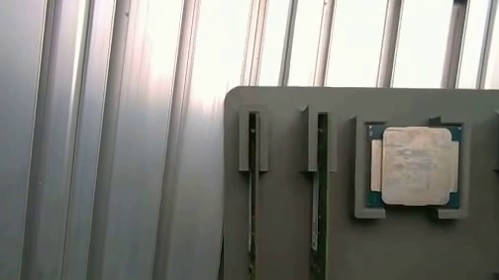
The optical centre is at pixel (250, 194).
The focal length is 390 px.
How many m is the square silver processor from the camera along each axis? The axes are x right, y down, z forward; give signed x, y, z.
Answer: (0.093, -0.021, 0.214)
